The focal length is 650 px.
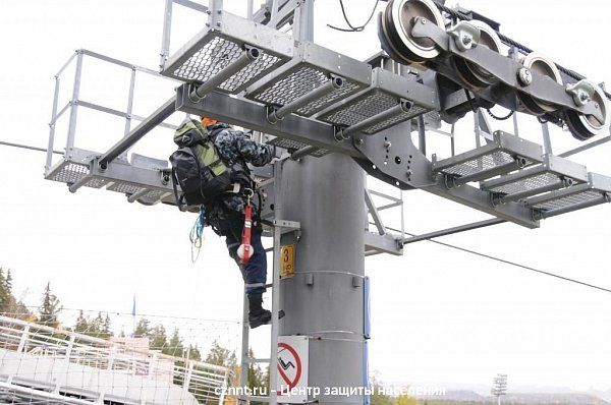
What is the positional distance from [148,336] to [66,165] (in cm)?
454

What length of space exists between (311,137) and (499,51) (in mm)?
1781

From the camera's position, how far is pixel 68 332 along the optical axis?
10727 mm

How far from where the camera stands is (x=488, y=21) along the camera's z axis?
19.7 ft

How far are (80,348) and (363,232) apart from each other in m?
6.63

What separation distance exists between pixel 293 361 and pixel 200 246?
1.56m

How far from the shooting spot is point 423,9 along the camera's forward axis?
4980 mm

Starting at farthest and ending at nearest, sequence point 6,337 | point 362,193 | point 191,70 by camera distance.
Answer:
point 6,337, point 362,193, point 191,70

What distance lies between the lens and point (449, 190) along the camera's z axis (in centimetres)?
691

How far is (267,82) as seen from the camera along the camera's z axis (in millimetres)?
4965

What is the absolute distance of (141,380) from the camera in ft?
39.6

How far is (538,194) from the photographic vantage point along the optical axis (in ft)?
24.1

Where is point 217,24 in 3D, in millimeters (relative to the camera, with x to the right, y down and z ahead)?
(-574, -1158, 4207)

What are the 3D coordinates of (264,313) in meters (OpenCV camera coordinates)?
(-0.41, 1.10, 6.38)

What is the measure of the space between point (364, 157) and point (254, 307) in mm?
1831

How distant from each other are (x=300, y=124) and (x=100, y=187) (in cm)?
343

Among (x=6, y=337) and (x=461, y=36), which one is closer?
(x=461, y=36)

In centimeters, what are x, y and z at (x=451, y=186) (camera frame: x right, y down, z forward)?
(156, -17, 691)

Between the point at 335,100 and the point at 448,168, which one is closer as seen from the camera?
the point at 335,100

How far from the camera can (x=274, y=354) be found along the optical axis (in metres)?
5.93

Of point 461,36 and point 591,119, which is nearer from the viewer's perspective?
point 461,36

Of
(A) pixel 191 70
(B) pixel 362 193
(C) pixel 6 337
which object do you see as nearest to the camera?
(A) pixel 191 70

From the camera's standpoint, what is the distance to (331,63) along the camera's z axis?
15.7ft
